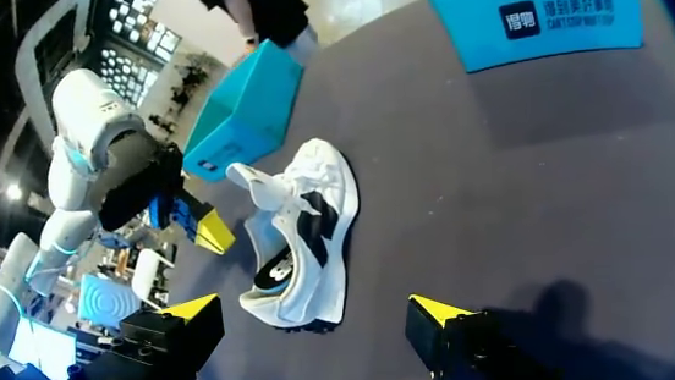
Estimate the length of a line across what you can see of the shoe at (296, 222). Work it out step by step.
True size ≈ 21.6 cm
Opposite edges: (290, 164), (307, 328)
Size in pixels = sqrt((307 - 290)^2 + (328 - 164)^2) = 165 px
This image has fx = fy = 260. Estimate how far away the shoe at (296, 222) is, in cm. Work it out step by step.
Depth = focal length * true size / size in pixels = 260 * 21.6 / 165 = 34.0 cm
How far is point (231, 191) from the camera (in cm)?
68.2
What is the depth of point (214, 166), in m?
0.700
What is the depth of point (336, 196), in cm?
34.4
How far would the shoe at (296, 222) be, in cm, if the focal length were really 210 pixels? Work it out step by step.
Depth = focal length * true size / size in pixels = 210 * 21.6 / 165 = 27.5 cm
